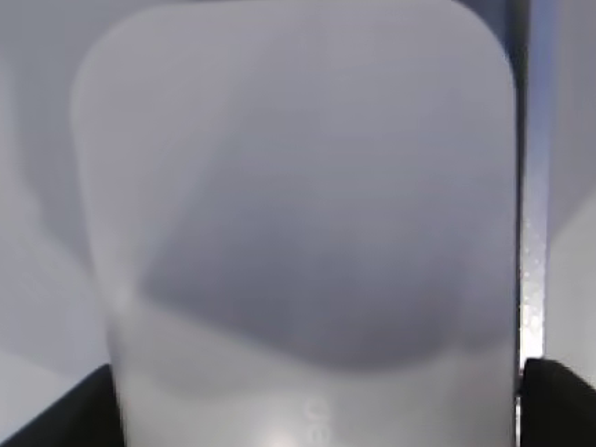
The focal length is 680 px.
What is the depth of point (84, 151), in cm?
9.3
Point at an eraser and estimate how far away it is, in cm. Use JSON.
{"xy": [304, 302], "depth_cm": 10.1}
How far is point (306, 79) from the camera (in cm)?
9.2
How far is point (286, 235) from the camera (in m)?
0.10
